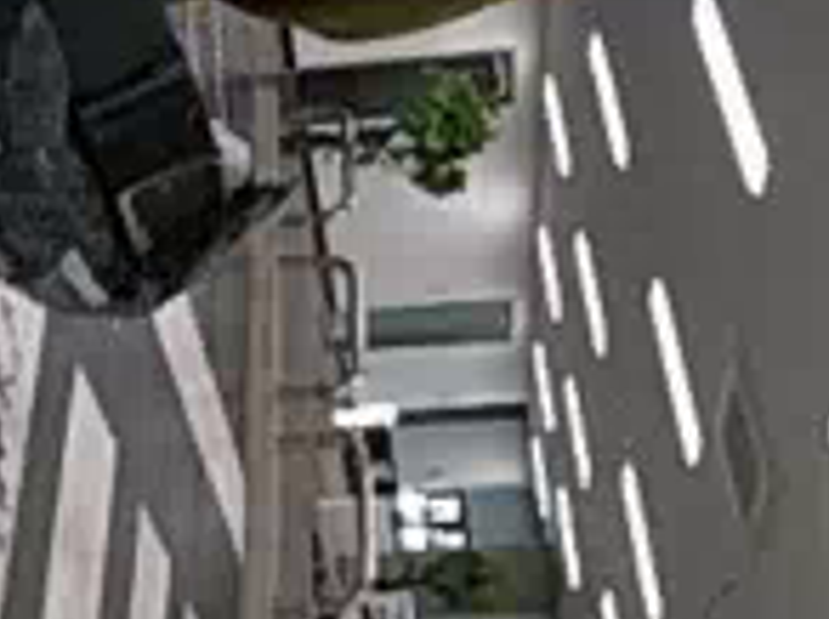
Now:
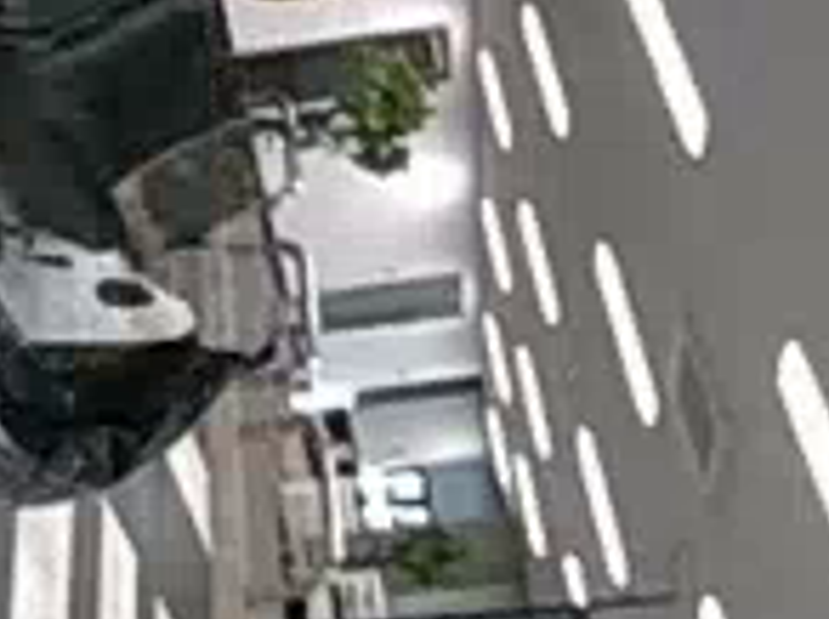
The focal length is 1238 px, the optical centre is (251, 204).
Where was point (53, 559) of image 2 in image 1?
[88, 556]
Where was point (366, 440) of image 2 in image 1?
[406, 460]
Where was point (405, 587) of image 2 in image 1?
[436, 611]
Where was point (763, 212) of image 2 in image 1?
[822, 259]
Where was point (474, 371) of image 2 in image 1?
[519, 399]
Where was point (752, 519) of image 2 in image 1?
[794, 569]
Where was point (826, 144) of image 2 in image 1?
out of view
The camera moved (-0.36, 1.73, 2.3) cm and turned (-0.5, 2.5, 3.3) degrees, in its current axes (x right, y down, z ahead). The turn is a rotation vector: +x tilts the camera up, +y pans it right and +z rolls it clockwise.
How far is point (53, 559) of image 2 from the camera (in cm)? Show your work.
Match in image 1: (88, 556)
Lens distortion: small
Without the rotation = (88, 556) rotated by (0.5, -2.5, -3.3) degrees = (54, 557)
Disparity in y = 557 - 559 = -2 px, too small to triangulate
Depth by eye ~ 382.9 cm
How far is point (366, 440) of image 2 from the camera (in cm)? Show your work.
Match in image 1: (406, 460)
Lens distortion: small
Without the rotation = (406, 460) rotated by (0.5, -2.5, -3.3) degrees = (365, 440)
Disparity in x = 365 - 366 = -1 px, too small to triangulate
Depth by eye ~ 911.0 cm
